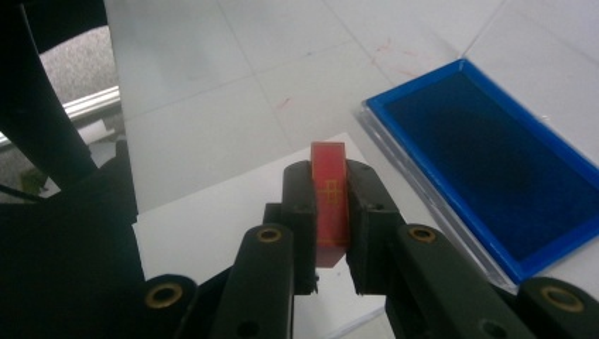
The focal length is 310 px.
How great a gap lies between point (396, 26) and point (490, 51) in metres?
0.08

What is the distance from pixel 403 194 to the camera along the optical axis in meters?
0.19

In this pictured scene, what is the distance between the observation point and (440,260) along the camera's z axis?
6.2 centimetres

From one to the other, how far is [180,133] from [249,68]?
0.08 metres

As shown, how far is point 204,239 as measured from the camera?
182mm

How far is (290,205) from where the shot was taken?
0.260 ft

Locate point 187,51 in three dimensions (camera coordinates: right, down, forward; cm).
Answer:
(-9.8, -10.3, 26.8)

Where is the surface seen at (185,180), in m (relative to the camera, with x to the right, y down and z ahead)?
(-0.075, 0.007, 0.204)

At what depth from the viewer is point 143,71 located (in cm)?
25.9

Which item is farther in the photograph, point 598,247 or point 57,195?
point 57,195

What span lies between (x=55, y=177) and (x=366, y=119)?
0.40 metres

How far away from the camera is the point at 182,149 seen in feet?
0.71

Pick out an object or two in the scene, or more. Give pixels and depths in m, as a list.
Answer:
- small flat red block (328,202): 0.090 m

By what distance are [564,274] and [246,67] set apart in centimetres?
24.8

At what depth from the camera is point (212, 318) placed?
2.43 inches

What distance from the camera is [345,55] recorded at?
252 millimetres

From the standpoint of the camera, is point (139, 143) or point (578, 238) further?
point (139, 143)

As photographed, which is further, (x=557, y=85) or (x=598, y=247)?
(x=557, y=85)
